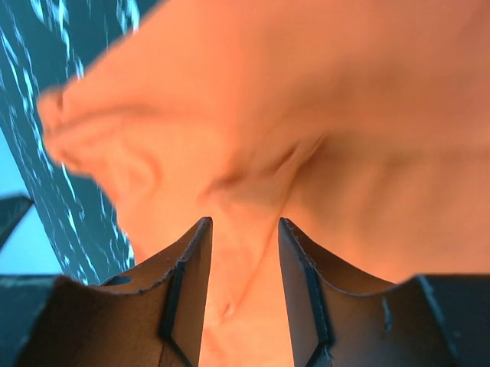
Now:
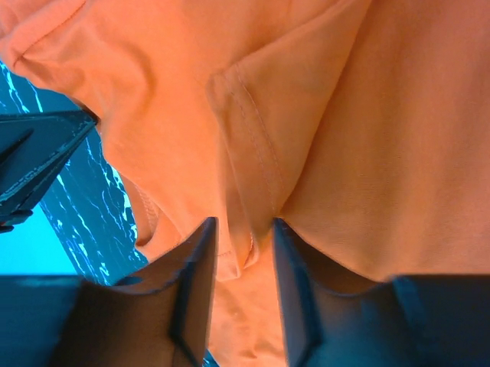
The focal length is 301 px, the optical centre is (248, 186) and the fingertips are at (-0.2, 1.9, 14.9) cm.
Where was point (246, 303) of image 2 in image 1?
[225, 345]
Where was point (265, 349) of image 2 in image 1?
out of view
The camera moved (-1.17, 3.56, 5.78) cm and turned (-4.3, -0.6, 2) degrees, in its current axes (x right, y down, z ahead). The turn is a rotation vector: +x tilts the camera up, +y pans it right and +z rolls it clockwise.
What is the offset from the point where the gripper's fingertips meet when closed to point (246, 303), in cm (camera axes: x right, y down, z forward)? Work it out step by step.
In image 1: (225, 345)
Lens distortion: small
With the camera's turn undone = (225, 345) rotated by (4.3, 0.6, -2) degrees = (234, 318)
Shift in y = 318 − 303 = 15 px
Pixels from centre = 318 − 186 = 132 px
Depth = (focal length × move down − pixels from centre × move ahead) ÷ shift = (301 × 3.56 − 132 × 5.78) ÷ 15 = (1071.56 − 762.96) ÷ 15 = 308.6 ÷ 15 = 20.6 cm
Right of the camera = (x − centre x) × depth ÷ focal length = (246 − 248) × 20.6 ÷ 301 = -0.1 cm
Down from the camera = (y − centre y) × depth ÷ focal length = (303 − 186) × 20.6 ÷ 301 = 8.0 cm
Offset = (right, down, depth) − fingertips = (-0.1, 8.0, 20.6) − (-0.2, 1.9, 14.9) = (0.1, 6.1, 5.7) cm
Between the fingers? no
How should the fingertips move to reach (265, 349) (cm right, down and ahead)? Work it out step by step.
In image 1: out of view, so can't triangulate
Depth by eye ≈ 21.6 cm
Right of the camera = (x − centre x) × depth ÷ focal length = (265 − 248) × 21.6 ÷ 301 = 1.2 cm
Down from the camera = (y − centre y) × depth ÷ focal length = (349 − 186) × 21.6 ÷ 301 = 11.7 cm
Offset = (right, down, depth) − fingertips = (1.2, 11.7, 21.6) − (-0.2, 1.9, 14.9) = (1.4, 9.8, 6.7) cm
Between the fingers? no
